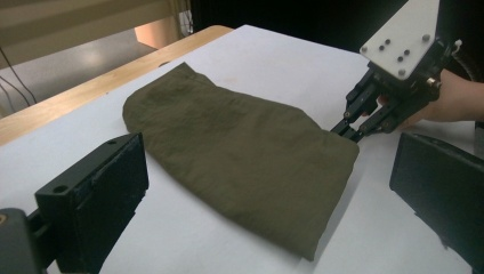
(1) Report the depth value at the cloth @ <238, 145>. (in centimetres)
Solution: 28 centimetres or so.
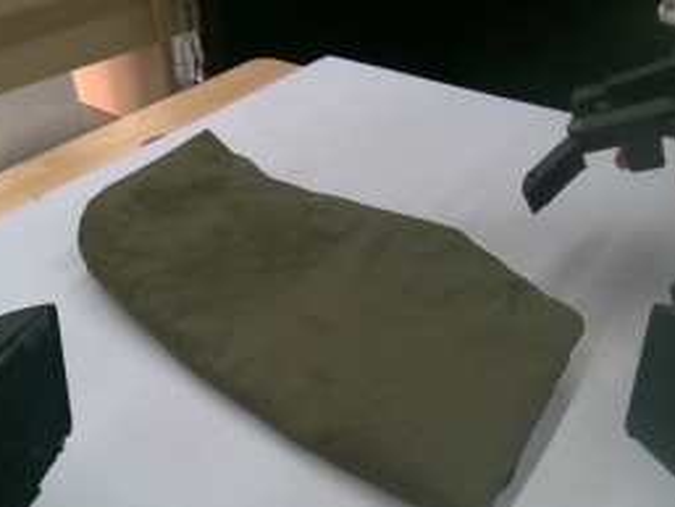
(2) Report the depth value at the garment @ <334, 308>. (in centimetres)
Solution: 30 centimetres or so.
